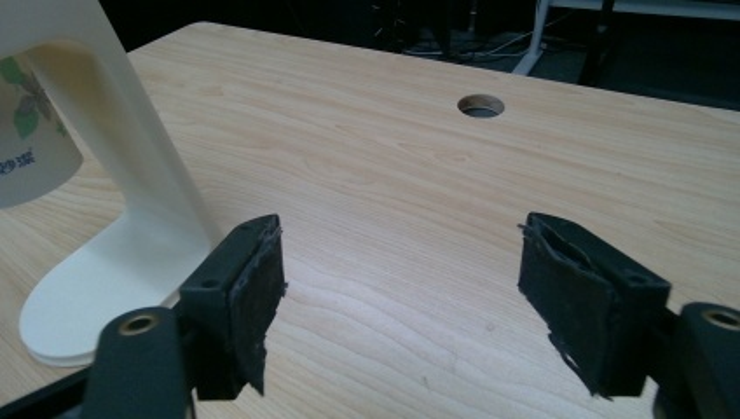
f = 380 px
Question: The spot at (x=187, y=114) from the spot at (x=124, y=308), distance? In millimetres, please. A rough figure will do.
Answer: Around 270 millimeters, point to point.

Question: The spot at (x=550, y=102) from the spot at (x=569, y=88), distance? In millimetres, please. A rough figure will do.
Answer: Around 40 millimeters, point to point.

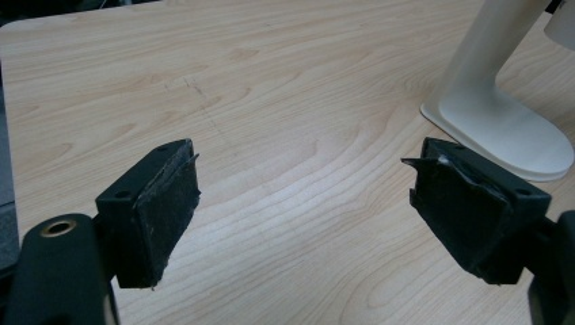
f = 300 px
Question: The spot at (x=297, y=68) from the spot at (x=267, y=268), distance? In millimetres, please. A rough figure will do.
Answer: Around 235 millimeters, point to point.

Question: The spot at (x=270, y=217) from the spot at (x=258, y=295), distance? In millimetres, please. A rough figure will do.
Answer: Around 55 millimeters, point to point.

